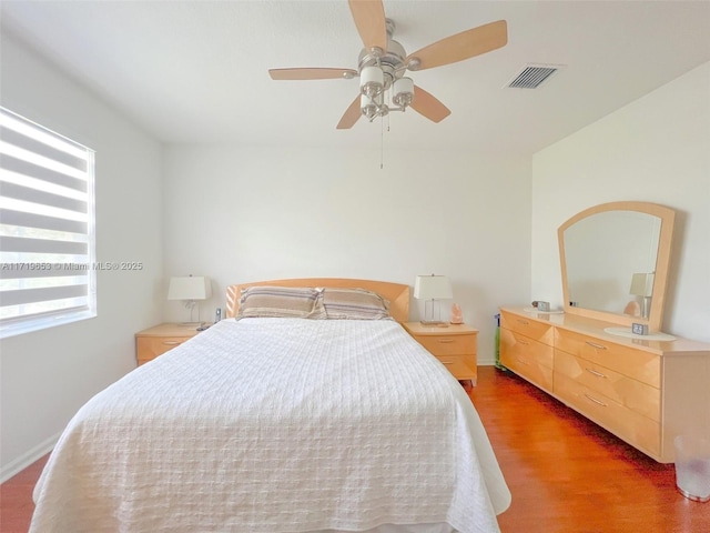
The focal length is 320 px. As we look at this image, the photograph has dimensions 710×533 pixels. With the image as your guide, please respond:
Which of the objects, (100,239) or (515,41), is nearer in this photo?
(515,41)

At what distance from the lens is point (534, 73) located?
1.99 metres

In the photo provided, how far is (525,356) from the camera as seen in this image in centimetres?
296

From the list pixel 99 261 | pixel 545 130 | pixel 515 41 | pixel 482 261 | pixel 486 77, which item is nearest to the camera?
pixel 515 41

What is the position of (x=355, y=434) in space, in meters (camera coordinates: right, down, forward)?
(0.00, 0.61, 1.17)

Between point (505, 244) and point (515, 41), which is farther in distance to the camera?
point (505, 244)

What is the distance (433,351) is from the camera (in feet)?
9.73

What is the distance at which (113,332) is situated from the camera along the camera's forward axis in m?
2.55

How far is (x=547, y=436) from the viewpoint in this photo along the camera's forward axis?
2.14m

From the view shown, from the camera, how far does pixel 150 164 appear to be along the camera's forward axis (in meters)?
3.05

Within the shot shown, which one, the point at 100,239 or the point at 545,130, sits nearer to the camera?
the point at 100,239

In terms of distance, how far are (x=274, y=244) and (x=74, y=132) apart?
1714 mm

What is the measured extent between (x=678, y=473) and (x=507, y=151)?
9.44ft

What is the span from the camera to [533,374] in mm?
2848

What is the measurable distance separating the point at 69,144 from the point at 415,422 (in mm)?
2764

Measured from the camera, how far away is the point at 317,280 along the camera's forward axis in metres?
3.28

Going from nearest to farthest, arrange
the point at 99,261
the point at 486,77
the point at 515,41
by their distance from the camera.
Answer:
the point at 515,41
the point at 486,77
the point at 99,261

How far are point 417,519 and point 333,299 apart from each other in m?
1.92

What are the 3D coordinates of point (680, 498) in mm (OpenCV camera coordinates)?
(1612, 1145, 1587)

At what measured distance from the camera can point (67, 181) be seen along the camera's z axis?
2.15m

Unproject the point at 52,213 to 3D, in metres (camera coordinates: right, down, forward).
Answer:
(-1.92, -0.33, 2.04)

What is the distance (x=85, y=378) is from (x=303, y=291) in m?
1.70

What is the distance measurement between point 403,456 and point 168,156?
3468mm
